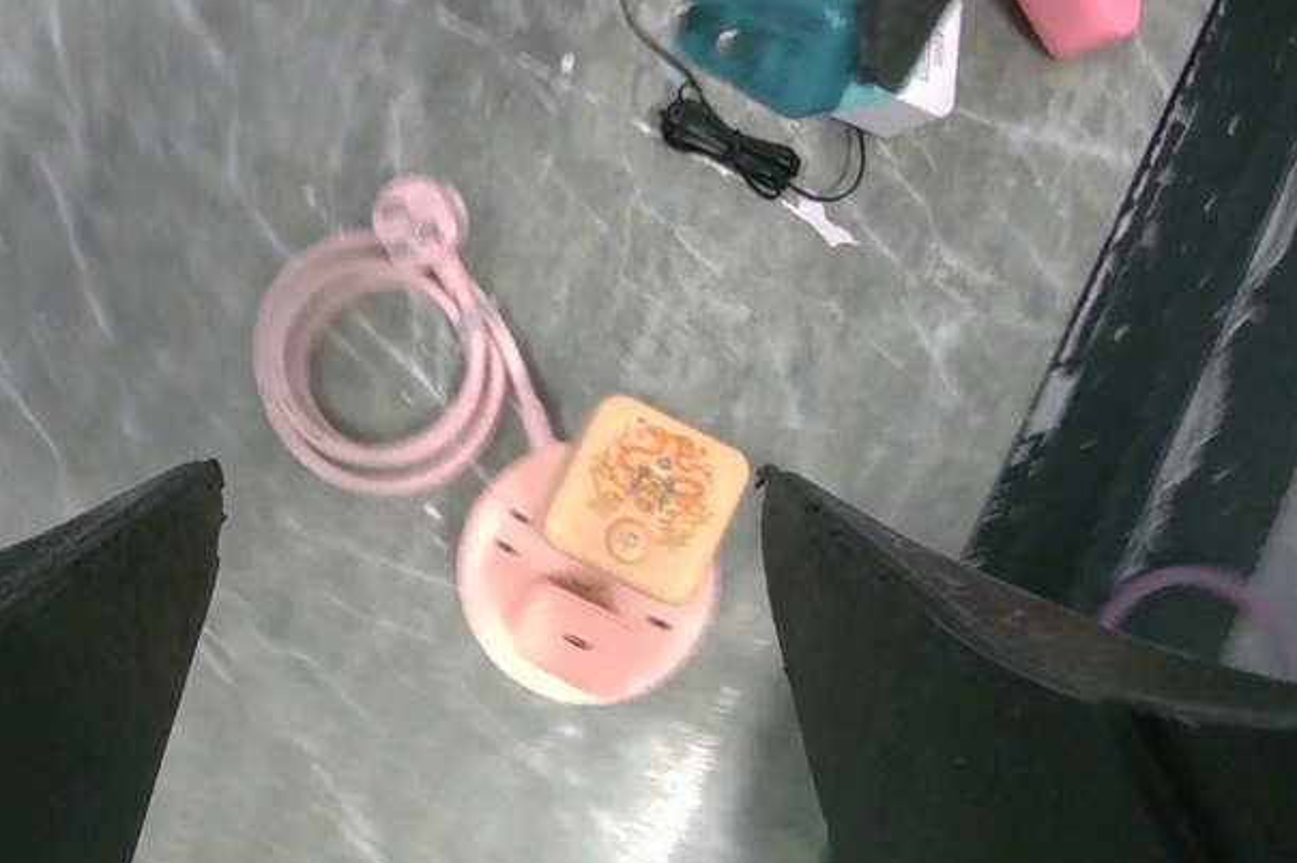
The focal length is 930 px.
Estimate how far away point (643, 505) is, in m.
0.304
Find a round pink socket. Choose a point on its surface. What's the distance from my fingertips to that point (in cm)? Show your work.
Where the fingertips would meet: at (489, 475), depth ≈ 14.9 cm
Round pink socket: at (589, 640), depth ≈ 31.4 cm
Forward = object depth - fingertip depth = 31.4 - 14.9 = 16.5 cm
Right of the fingertips ≈ 2.7 cm
Down from the fingertips ≈ 7.6 cm
Distance = √(forward² + right² + down²) = √(16.5² + 2.7² + 7.6²) = 18.4 cm
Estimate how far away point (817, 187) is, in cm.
41.5
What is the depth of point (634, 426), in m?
0.308
